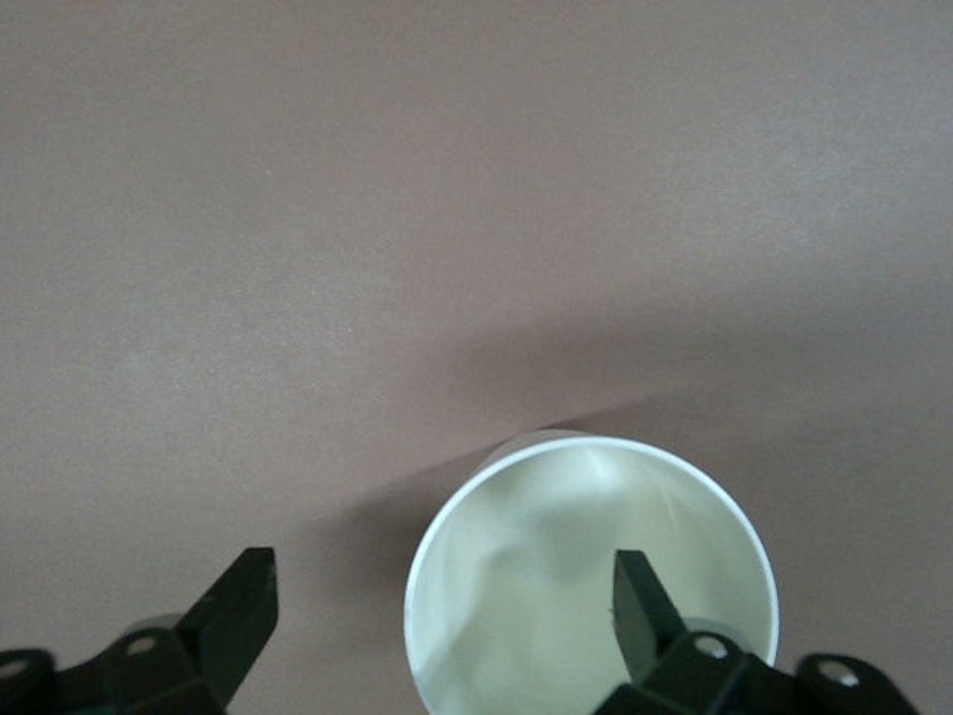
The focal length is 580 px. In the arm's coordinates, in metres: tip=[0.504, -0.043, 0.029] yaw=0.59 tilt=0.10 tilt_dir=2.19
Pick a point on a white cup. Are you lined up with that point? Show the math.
White cup: pixel (508, 604)
Spot straight below the gripper: (445, 582)
Error right in the image ≈ 0.019 m
Error up in the image ≈ -0.015 m
Image right, in the arm's axes = (cos(yaw), sin(yaw)) = (cos(0.59), sin(0.59)) = (0.831, 0.556)
Image up, in the arm's axes = (-sin(yaw), cos(yaw)) = (-0.556, 0.831)
Move = error right × image right + error up × image up = 0.019 × (0.831, 0.556) + (-0.015) × (-0.556, 0.831) = (0.024, -0.002) m
Target = tip + move = (0.504, -0.043) + (0.024, -0.002) = (0.528, -0.045) m
Length of the move = √(0.024² + (-0.002)²) = 0.024 m
Lined up (within 0.02 m)? 0.024 ≥ 0.02, so no
